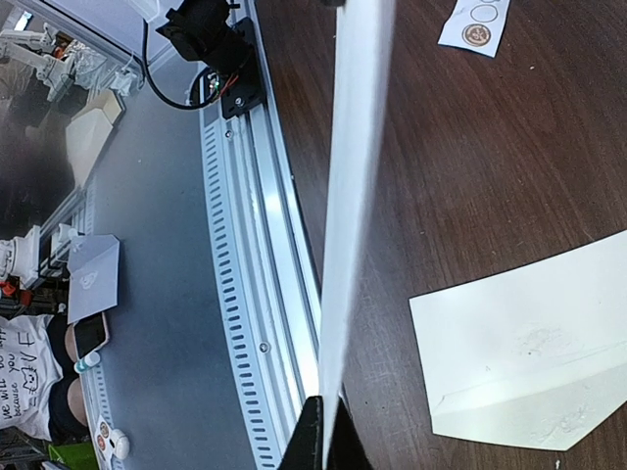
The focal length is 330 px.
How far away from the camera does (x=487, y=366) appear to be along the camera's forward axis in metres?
0.241

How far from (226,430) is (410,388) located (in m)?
0.228

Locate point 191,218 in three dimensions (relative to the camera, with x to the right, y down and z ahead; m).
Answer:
(-0.170, -0.019, 0.426)

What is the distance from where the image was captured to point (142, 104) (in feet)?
1.848

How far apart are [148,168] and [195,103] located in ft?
0.444

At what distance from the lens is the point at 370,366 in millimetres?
288

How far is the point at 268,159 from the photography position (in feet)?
1.260

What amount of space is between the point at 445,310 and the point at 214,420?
301mm

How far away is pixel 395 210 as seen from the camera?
1.006 ft

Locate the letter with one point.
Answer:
(353, 196)

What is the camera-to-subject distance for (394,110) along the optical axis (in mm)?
325

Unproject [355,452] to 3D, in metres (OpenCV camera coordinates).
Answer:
(0.008, 0.048, 0.062)

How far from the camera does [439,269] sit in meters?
0.278

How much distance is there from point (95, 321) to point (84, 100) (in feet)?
2.337

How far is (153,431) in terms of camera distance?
398 mm

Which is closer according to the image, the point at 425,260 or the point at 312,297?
the point at 425,260

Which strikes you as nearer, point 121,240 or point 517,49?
point 517,49

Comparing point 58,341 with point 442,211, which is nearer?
point 442,211
